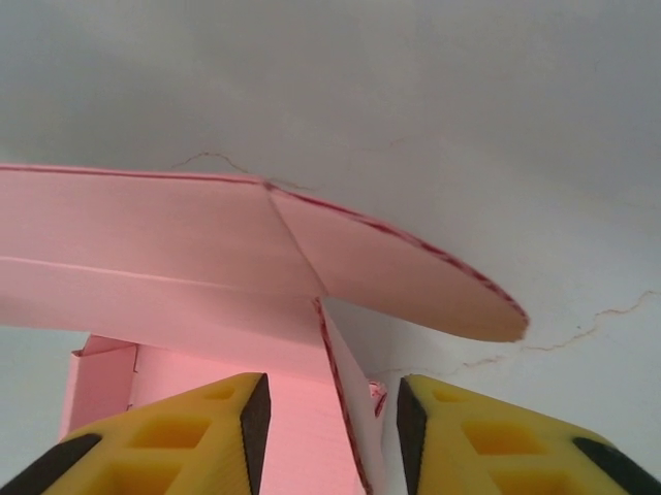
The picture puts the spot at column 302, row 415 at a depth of 212 mm.
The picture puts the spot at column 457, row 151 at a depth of 200 mm.
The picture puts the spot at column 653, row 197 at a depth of 178 mm.
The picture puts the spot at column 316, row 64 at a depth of 220 mm.
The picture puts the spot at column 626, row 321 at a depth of 178 mm.
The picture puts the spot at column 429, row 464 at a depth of 68 mm.
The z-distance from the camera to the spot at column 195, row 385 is 228 mm.
